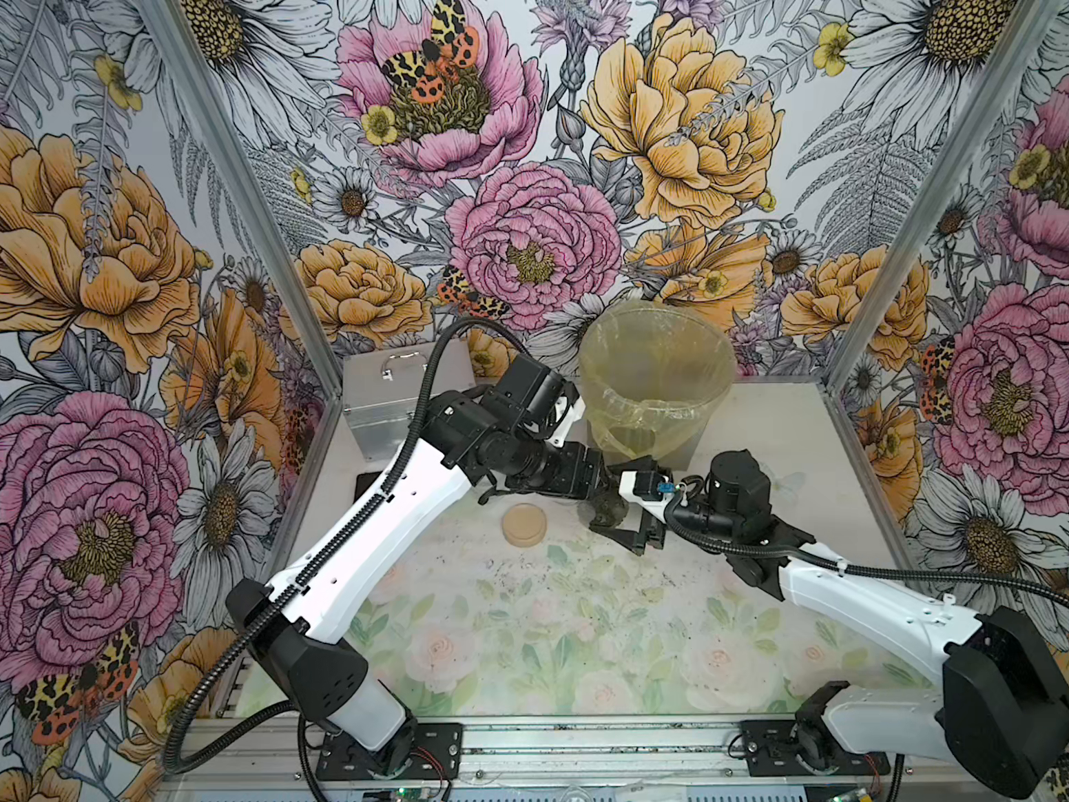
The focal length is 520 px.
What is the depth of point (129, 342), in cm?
67.9
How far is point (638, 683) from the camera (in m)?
0.815
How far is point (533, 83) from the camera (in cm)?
81.1
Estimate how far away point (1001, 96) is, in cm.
78.6
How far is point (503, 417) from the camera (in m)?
0.535
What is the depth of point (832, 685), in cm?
69.9
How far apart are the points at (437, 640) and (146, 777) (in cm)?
40.5
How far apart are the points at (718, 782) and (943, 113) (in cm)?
108.0
